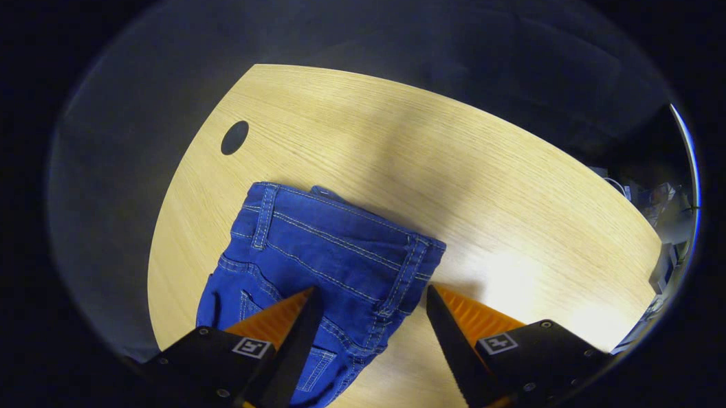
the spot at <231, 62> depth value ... 23.7 cm
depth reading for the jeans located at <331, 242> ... 15.1 cm
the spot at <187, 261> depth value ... 22.6 cm
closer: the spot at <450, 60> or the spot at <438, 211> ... The spot at <438, 211>
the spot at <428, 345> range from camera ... 12.9 cm
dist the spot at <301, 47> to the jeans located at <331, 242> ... 42.1 cm
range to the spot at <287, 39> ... 27.8 cm
